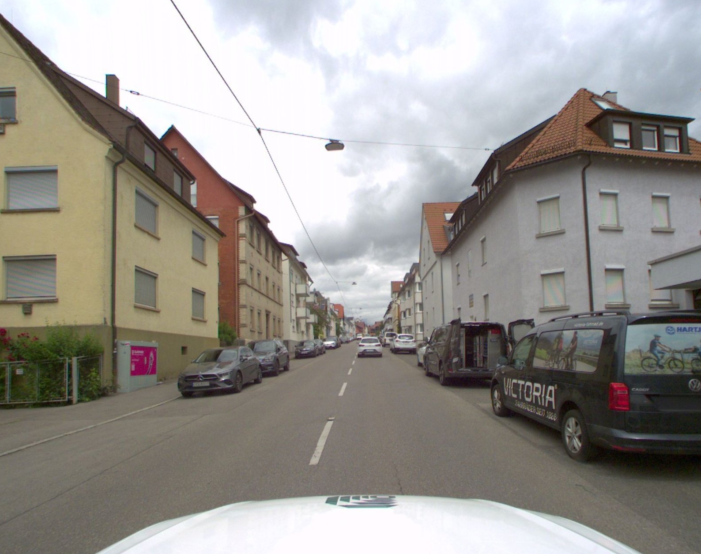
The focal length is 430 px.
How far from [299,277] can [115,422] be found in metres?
46.4

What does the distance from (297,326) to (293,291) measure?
538cm

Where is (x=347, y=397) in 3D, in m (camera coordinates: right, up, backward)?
(-0.07, -2.99, -10.46)

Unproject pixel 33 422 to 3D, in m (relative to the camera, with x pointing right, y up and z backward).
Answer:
(-7.10, -3.23, -9.33)

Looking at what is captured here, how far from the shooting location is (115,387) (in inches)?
524

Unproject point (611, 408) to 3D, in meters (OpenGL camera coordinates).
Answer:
(2.86, -1.42, -4.50)

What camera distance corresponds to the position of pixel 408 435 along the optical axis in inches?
251

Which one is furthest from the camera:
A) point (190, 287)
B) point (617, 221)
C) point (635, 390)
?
point (190, 287)

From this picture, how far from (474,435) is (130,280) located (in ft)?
44.2

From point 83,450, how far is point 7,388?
910 cm

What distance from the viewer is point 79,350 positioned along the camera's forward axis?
12.5 metres

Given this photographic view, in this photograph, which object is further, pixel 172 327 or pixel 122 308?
pixel 172 327

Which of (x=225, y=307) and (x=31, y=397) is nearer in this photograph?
(x=31, y=397)

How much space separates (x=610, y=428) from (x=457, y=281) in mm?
25676

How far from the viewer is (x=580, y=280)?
53.6 ft

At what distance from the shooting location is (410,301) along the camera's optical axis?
6300 cm

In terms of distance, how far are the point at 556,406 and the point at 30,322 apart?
600 inches

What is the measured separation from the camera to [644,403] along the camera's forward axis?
4430 millimetres

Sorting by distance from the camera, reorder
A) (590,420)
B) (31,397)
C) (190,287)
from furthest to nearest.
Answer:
(190,287) → (31,397) → (590,420)

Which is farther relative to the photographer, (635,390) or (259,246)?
(259,246)

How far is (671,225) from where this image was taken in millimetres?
17437

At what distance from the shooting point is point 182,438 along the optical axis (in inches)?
269

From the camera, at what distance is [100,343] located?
13355mm
